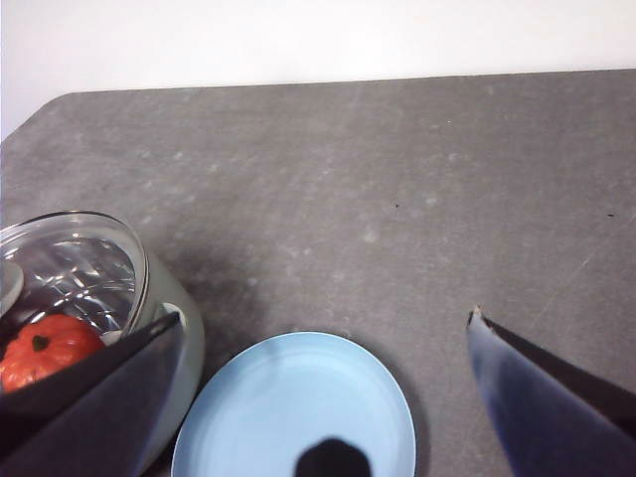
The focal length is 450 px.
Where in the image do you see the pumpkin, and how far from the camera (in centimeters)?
(45,348), 36.8 centimeters

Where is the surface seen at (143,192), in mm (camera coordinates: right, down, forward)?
(-270, -67, 665)

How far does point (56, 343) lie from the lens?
0.371m

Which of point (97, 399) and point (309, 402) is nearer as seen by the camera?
point (97, 399)

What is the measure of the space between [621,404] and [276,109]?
721mm

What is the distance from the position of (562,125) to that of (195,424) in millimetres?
550

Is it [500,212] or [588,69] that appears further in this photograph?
[588,69]

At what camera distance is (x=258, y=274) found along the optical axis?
20.36 inches

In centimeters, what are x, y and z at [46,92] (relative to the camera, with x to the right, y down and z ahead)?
(-60.8, -31.4, 97.7)

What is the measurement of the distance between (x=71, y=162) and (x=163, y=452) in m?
0.563

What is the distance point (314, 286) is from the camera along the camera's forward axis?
490 mm

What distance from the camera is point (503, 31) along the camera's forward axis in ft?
2.114

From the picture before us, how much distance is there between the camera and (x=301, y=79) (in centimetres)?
79.0

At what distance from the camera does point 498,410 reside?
0.369 feet

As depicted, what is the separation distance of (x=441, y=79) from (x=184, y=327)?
55.2cm

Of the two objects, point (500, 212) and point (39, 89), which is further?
point (39, 89)

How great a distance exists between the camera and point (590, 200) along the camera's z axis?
1.609 feet

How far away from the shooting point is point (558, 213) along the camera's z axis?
48.8 centimetres
